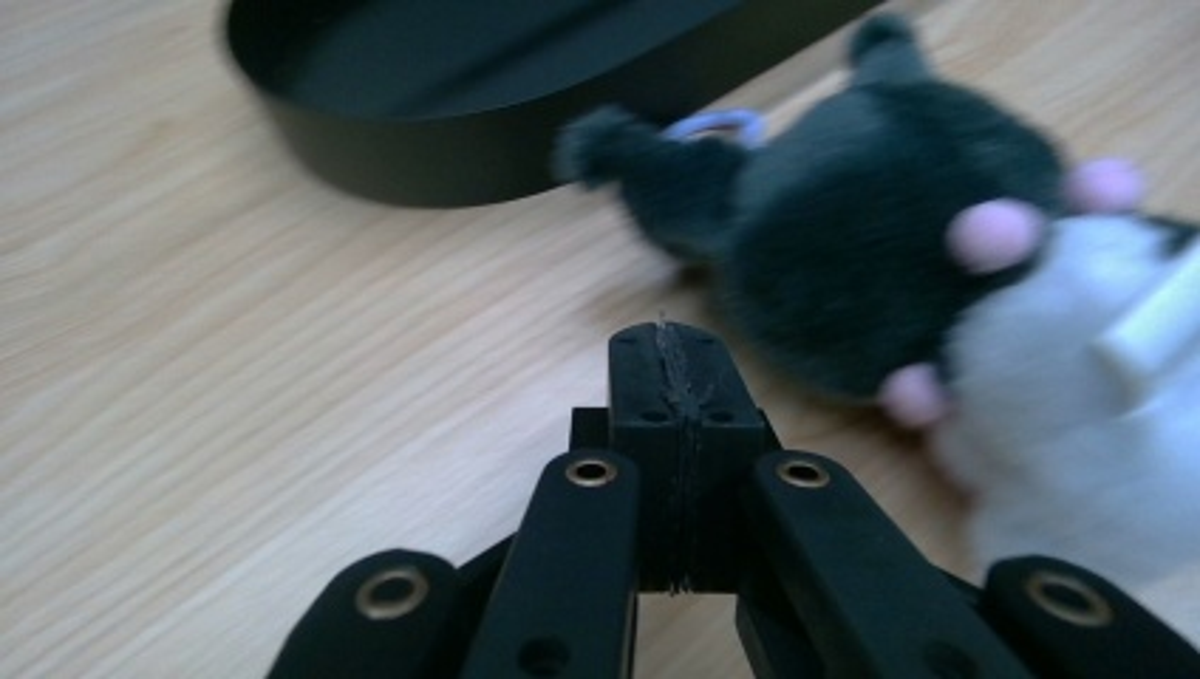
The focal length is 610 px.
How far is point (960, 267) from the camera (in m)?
0.10
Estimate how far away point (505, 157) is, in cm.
16.5
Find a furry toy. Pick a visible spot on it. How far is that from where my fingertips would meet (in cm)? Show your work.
Where the fingertips would meet: at (655, 375), depth: about 11.2 cm
Furry toy: at (904, 267), depth: about 9.9 cm
Ahead = object depth - fingertip depth = 9.9 - 11.2 = -1.3 cm
Right of the fingertips: about 3.9 cm
Down from the fingertips: about -1.8 cm
Straight-line distance = sqrt(ahead^2 + right^2 + down^2) = sqrt((-1.3)^2 + 3.9^2 + (-1.8)^2) = 4.5 cm
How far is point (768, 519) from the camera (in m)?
0.07
